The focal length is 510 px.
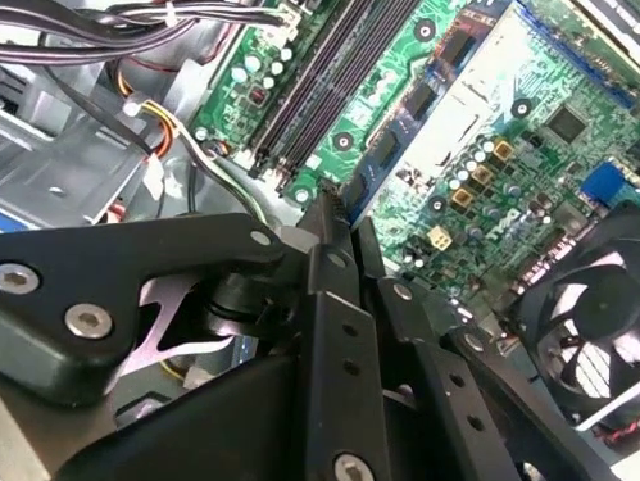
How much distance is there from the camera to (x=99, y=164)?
0.221 meters

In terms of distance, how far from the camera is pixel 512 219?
1.117 feet

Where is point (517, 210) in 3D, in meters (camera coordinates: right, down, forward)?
(0.129, -0.019, 0.338)

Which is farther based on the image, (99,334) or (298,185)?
(298,185)

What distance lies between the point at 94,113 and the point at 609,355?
267 millimetres

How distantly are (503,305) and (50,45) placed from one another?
11.44 inches

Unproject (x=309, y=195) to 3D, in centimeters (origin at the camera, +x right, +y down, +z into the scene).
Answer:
(-0.7, -2.9, 32.7)

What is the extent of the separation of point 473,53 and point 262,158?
0.586 ft

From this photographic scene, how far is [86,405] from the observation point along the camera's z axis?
0.070 metres

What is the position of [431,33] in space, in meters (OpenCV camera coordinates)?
(0.061, -0.112, 0.282)

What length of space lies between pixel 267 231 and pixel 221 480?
0.066 m

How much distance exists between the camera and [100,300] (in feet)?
0.246

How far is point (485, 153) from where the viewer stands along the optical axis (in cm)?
31.5

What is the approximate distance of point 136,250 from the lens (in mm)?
89

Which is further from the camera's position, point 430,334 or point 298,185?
point 298,185

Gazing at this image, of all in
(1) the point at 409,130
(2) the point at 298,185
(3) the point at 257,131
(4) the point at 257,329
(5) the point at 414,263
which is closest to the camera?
(4) the point at 257,329

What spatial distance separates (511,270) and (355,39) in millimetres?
190

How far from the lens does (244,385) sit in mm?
78

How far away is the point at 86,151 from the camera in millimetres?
224

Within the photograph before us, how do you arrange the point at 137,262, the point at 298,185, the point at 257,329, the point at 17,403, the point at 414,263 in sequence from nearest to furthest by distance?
1. the point at 17,403
2. the point at 137,262
3. the point at 257,329
4. the point at 298,185
5. the point at 414,263

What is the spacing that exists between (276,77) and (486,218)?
16.3cm

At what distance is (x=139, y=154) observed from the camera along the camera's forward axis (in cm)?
24.0

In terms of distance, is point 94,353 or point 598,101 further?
point 598,101
